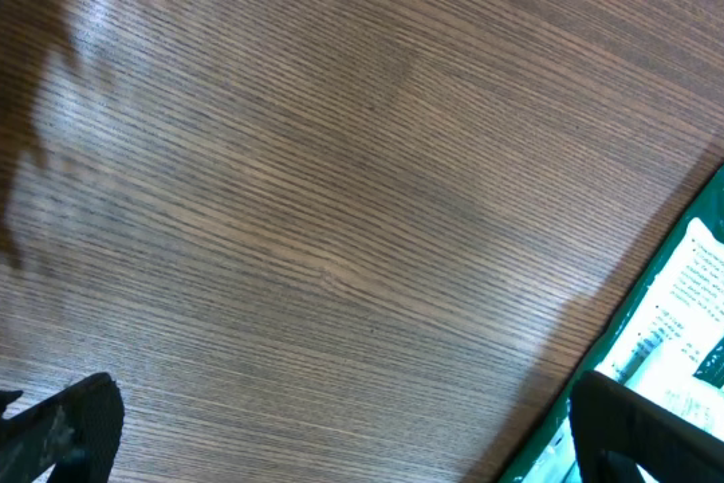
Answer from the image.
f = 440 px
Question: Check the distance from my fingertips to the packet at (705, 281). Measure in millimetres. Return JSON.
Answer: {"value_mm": 197}

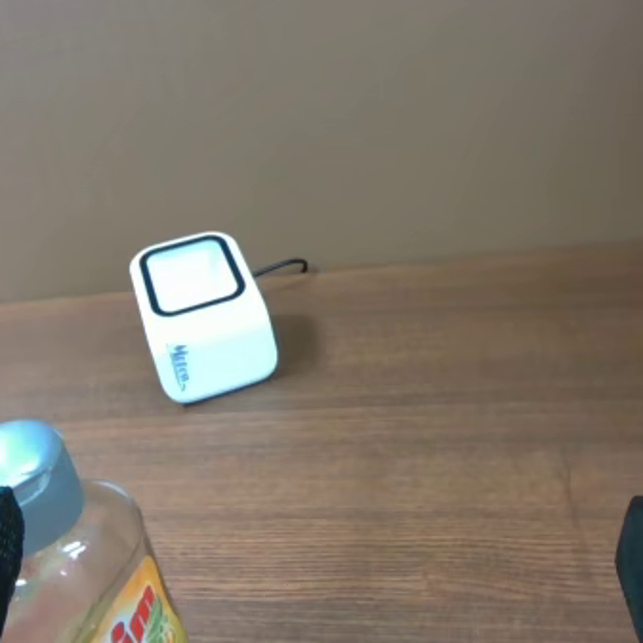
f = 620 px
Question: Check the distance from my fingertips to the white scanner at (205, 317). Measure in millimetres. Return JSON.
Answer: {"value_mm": 367}

